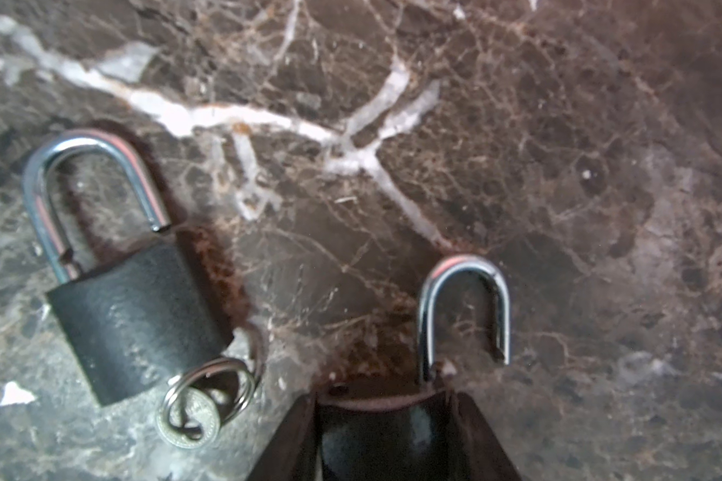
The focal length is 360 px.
Which piece, right or left, would the open-shackled black padlock located at <403, 440> land in if the picture were sliced top to bottom at a point between the open-shackled black padlock located at <403, 440> and the dark padlock located at <141, 323>?
Answer:
right
A mislabeled point sits on the open-shackled black padlock located at <403, 440> although it was supposed to mark the dark padlock located at <141, 323>. Is the mistake an offset to the right or left?
Answer:
right
If the image is read out row by row starting from the top, is the dark padlock located at <141, 323> reached before the open-shackled black padlock located at <403, 440>?
Answer:
yes
If a horizontal line sweeps up the photo from its bottom edge, which would it touch first, the open-shackled black padlock located at <403, 440> or the dark padlock located at <141, 323>?
Answer:
the open-shackled black padlock
